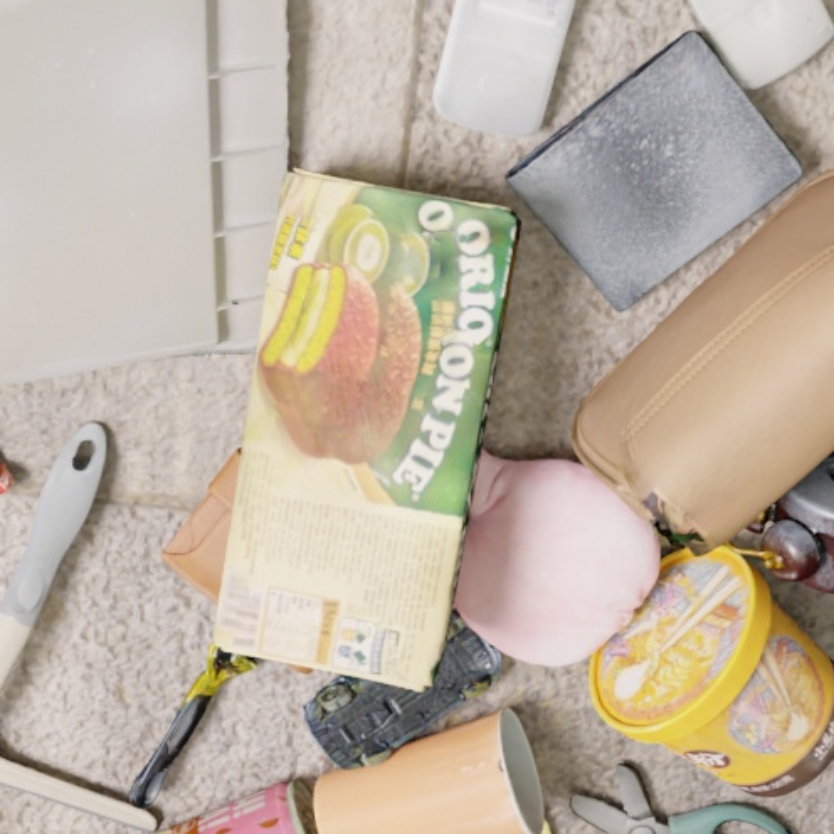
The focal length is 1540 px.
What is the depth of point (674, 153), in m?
0.77
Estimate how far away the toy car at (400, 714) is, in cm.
89.9
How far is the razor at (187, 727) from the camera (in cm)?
89.6
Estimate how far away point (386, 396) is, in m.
0.73
